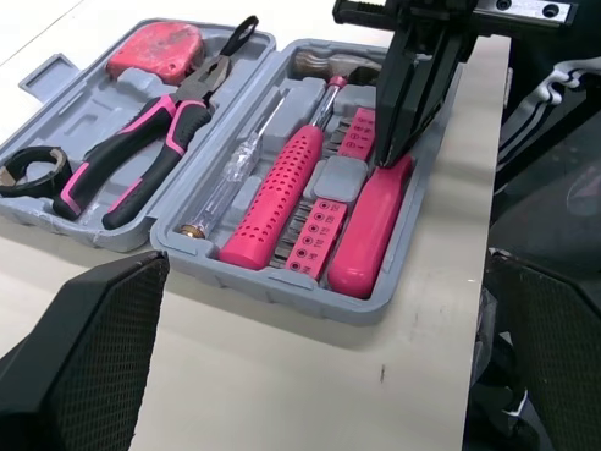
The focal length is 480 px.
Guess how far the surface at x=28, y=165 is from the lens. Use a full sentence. Along the camera's viewing axis, the surface at x=28, y=165 is 28.5cm out.
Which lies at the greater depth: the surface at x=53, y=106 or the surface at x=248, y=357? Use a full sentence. Comparing how far the surface at x=53, y=106 and the surface at x=248, y=357 are from the camera, the farther is the surface at x=53, y=106.
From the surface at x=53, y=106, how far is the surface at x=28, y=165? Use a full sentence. The distance of the surface at x=53, y=106 from the surface at x=28, y=165 is about 4.9cm.
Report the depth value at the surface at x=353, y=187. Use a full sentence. Relative to the camera, the surface at x=353, y=187 sits at a depth of 24.5cm.
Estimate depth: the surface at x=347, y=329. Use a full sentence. The surface at x=347, y=329 lies at roughly 21.2cm from the camera.
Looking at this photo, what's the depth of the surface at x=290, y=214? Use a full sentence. The surface at x=290, y=214 is at a depth of 25.2cm.
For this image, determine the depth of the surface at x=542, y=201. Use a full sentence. The estimated depth of the surface at x=542, y=201 from the camera is 40.2cm.
